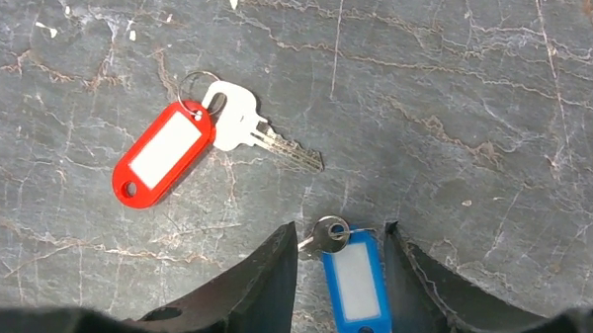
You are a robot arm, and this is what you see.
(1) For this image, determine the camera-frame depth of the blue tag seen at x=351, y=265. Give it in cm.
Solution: Looks like 16.7 cm.
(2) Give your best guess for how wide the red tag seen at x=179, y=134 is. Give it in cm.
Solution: About 2.2 cm across.
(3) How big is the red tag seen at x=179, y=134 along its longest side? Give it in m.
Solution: Approximately 0.049 m.
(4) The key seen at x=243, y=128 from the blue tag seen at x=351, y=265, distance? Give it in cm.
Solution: About 6.7 cm apart.
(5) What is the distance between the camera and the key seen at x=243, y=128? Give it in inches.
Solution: I'd estimate 6.5 in.
